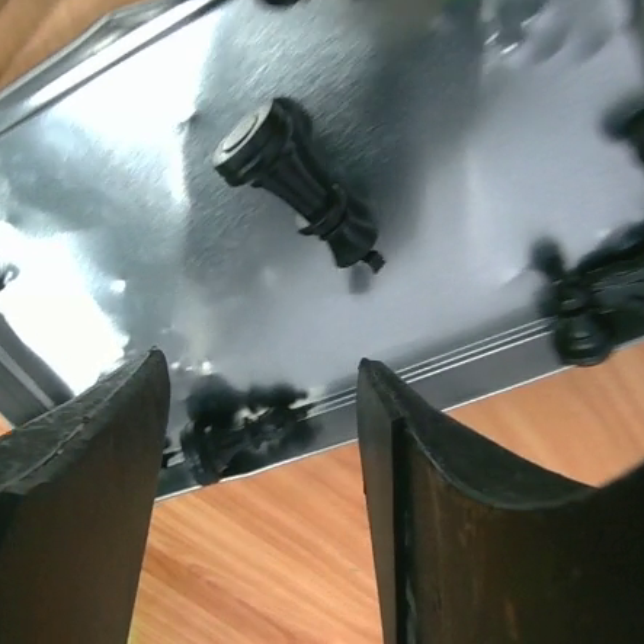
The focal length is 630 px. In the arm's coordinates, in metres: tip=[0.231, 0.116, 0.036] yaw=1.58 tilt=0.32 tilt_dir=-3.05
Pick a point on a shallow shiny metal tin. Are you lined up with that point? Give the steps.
Shallow shiny metal tin: at (464, 95)
Spot straight below the gripper: (266, 311)
Gap right in the image ~ 0.045 m
Gap up in the image ~ 0.058 m
Image right, in the arm's axes = (cos(yaw), sin(yaw)) = (cos(1.58), sin(1.58)) = (-0.009, 1.000)
Image up, in the arm's axes = (-sin(yaw), cos(yaw)) = (-1.000, -0.009)
Move = gap right * image right + gap up * image up = 0.045 * (-0.009, 1.000) + 0.058 * (-1.000, -0.009) = (-0.058, 0.044) m
Target = tip + move = (0.231, 0.116) + (-0.058, 0.044) = (0.173, 0.160) m
Length of the move = sqrt((-0.058)**2 + 0.044**2) = 0.073 m
Lined up (within 0.02 m)? 0.073 >= 0.02, so no
